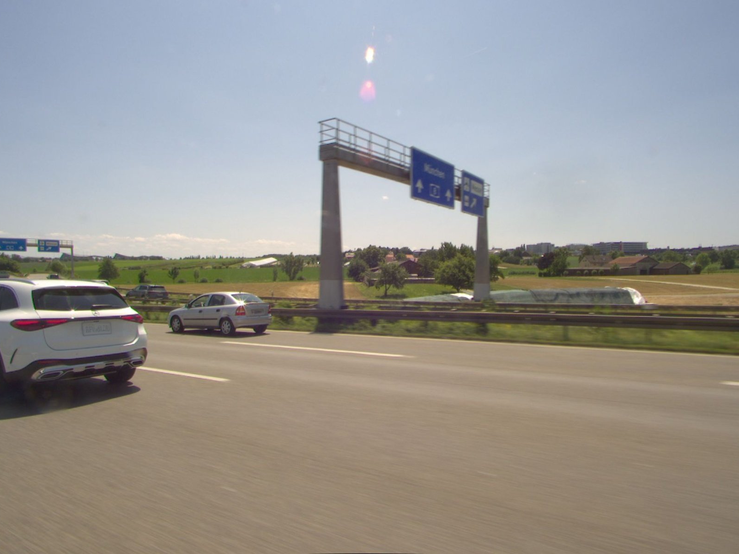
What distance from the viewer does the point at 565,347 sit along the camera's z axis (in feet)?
39.4

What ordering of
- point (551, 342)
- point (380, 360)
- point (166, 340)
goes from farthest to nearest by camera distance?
point (551, 342) > point (380, 360) > point (166, 340)

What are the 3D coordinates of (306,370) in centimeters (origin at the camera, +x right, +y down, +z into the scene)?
(-119, 169, 847)

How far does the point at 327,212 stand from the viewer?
1892 centimetres

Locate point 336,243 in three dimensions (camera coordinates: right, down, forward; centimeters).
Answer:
(-135, -135, 1875)

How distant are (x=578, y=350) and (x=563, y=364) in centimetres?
245

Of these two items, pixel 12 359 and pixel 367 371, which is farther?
pixel 367 371

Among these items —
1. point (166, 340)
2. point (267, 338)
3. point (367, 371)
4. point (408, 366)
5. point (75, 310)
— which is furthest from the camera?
point (267, 338)

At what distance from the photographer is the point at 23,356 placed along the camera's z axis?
5480mm

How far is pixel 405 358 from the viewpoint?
1010cm

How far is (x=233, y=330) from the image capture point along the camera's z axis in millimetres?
14688

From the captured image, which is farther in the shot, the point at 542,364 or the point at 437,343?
the point at 437,343

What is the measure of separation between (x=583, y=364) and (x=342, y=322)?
409 inches

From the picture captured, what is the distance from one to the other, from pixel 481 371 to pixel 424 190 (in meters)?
16.8

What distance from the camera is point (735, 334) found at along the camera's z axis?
36.2 ft

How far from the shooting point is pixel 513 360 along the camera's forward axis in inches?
382

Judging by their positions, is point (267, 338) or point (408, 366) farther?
point (267, 338)

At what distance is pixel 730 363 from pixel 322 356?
8.50 m

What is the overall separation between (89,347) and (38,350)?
62 centimetres

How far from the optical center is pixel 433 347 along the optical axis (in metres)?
12.0

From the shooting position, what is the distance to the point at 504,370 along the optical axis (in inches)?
335

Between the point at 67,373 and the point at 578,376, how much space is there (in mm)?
7593

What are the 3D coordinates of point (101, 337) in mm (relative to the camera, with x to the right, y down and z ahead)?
(-3119, 677, 5229)
